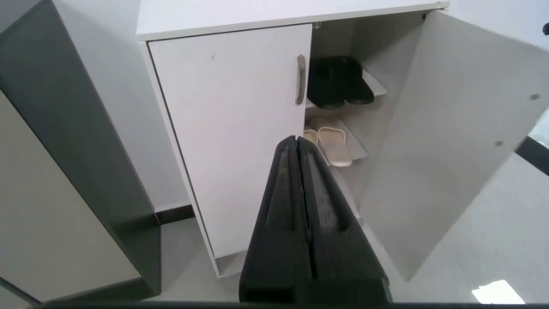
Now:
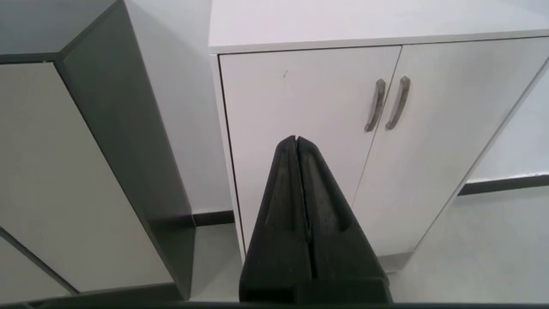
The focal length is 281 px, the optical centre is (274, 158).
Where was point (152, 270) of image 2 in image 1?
[118, 269]
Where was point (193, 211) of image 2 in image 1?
[156, 209]
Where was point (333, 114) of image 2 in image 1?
[264, 90]
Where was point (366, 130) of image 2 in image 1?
[297, 103]
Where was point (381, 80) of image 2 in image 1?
[301, 55]
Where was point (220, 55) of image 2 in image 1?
[148, 42]
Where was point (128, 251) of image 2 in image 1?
[88, 249]
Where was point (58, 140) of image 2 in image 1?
out of view
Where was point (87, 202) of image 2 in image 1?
[37, 201]
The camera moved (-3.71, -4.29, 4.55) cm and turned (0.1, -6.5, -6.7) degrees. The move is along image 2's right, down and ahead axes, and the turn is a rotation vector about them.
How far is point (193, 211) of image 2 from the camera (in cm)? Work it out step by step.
Match in image 1: (156, 209)
Lens distortion: small
Without the rotation = (156, 209) rotated by (-0.1, 6.5, 6.7) degrees = (187, 196)
Parallax in y = 196 - 211 = -15 px
Pixels from centre = 196 - 158 = 38 px
Depth = (focal length × move down - pixels from centre × move ahead) / parallax = (281 × (-4.29) - 38 × 4.55) / (-15) = (-1205.49 - 172.9) / (-15) = -1378.39 / (-15) = 91.9 cm
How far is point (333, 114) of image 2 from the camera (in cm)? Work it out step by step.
Match in image 1: (264, 90)
Lens distortion: small
Without the rotation = (264, 90) rotated by (-0.1, 6.5, 6.7) degrees = (304, 91)
Parallax in x = 304 - 333 = -29 px
Pixels from centre = 304 - 274 = 30 px
Depth = (focal length × move right - pixels from centre × move ahead) / parallax = (281 × (-3.71) - 30 × 4.55) / (-29) = (-1042.51 - 136.5) / (-29) = -1179.01 / (-29) = 40.7 cm
